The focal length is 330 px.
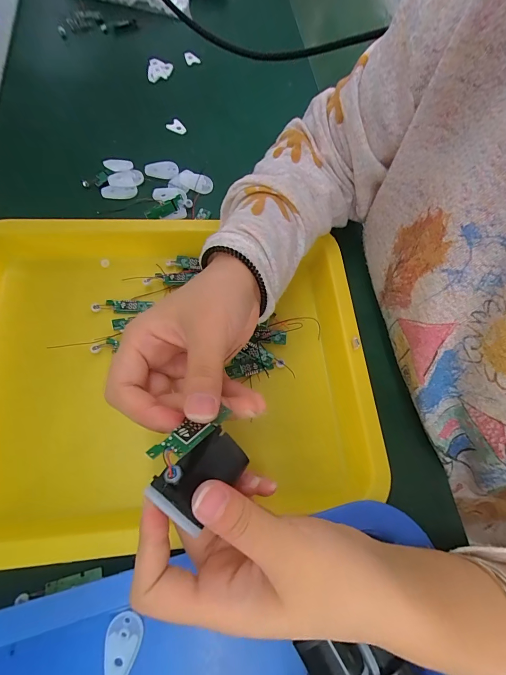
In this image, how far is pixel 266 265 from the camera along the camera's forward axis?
0.22 metres

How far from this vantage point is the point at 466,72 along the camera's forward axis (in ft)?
0.58

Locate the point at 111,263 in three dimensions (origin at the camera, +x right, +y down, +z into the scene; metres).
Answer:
(-0.135, -0.071, 0.311)

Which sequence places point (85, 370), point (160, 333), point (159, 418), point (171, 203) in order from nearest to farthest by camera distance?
point (159, 418) < point (160, 333) < point (85, 370) < point (171, 203)

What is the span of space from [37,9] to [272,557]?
0.68 meters

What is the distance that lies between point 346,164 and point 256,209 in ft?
0.33

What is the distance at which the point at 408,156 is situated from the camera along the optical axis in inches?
8.76

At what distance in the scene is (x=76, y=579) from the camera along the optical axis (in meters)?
0.22

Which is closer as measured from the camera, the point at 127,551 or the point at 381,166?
the point at 127,551

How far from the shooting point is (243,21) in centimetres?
57.7

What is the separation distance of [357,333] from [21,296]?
308mm

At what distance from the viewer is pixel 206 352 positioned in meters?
0.16

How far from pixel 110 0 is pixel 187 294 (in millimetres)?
625

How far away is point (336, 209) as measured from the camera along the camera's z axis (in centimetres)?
28.4

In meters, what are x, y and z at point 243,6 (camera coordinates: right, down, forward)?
(-0.015, -0.555, 0.546)

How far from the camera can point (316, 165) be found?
27.1 cm

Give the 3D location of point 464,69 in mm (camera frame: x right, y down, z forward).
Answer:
(114, -144, 175)

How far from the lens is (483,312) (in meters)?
0.20

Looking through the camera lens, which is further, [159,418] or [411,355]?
[411,355]

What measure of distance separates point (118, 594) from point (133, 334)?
0.501ft

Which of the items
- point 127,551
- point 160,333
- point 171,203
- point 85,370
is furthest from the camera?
point 171,203
